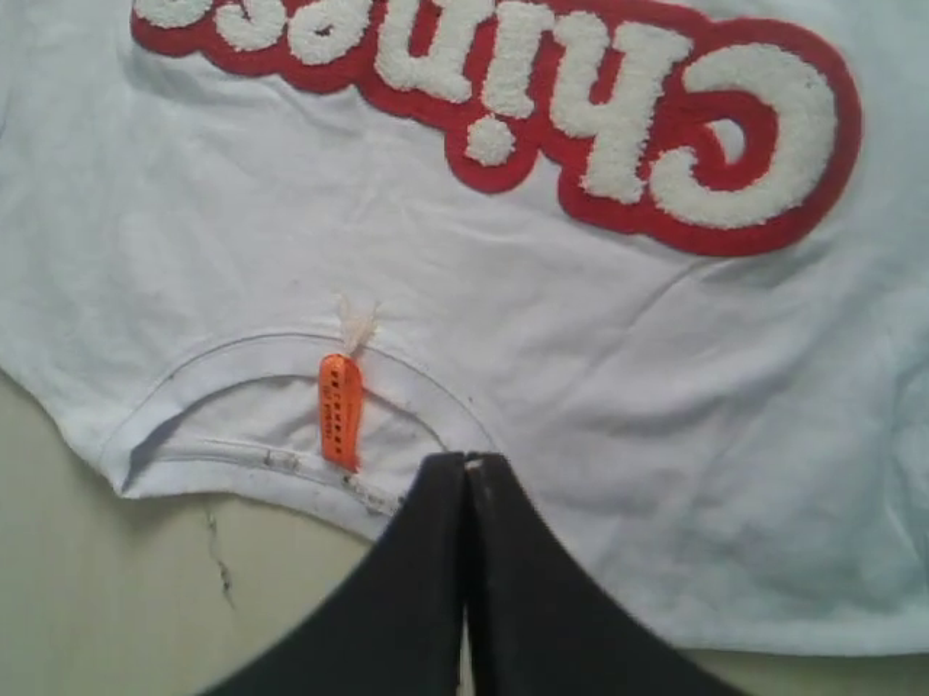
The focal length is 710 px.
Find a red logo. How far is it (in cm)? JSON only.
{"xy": [701, 134], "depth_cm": 26.9}
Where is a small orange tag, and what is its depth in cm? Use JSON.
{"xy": [340, 373], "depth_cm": 29.7}
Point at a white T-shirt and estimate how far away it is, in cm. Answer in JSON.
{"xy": [630, 225], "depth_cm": 27.7}
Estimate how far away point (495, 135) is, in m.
0.29
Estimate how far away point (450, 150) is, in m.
0.29
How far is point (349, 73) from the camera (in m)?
0.30
